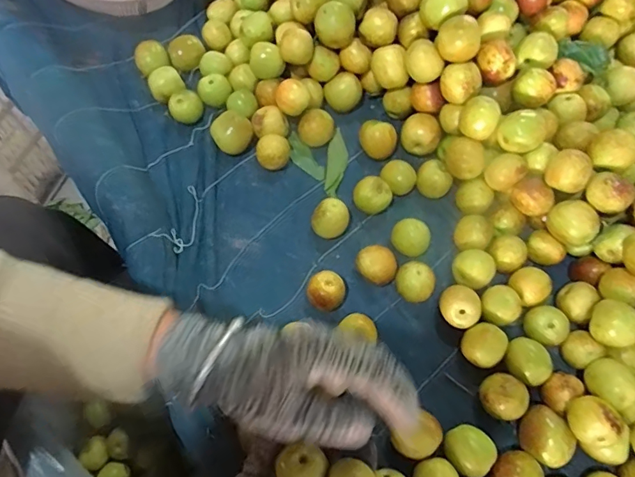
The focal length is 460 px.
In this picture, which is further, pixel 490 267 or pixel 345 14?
pixel 345 14

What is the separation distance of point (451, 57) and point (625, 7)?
0.803 ft

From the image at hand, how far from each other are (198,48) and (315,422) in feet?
1.471

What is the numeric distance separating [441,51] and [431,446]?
36.2 centimetres

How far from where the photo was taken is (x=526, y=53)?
1.595 feet

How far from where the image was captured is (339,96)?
0.527 m

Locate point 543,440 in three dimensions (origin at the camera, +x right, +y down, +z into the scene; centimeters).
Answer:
(18.3, 16.4, 37.7)

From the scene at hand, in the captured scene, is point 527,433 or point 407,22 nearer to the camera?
point 527,433

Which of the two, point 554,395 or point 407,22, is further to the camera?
point 407,22

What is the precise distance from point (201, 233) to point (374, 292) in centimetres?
18.0

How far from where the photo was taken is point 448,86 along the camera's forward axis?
0.473 metres

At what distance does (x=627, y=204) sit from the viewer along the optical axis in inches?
16.34

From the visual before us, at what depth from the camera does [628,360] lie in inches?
16.16

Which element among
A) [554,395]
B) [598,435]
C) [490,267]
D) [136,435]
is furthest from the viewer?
[136,435]

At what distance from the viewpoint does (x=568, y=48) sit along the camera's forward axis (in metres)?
0.521

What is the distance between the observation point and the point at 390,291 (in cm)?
45.4

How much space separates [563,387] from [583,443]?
45mm

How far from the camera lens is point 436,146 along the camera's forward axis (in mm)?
503

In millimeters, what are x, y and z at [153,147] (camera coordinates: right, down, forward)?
(-175, -97, 497)

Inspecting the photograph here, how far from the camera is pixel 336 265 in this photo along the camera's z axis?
45.9 centimetres

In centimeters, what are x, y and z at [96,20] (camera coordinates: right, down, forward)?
(-28.1, -27.8, 59.2)

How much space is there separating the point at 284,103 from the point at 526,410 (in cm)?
36.6

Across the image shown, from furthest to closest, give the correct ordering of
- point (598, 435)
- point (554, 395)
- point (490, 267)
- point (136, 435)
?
point (136, 435), point (490, 267), point (554, 395), point (598, 435)
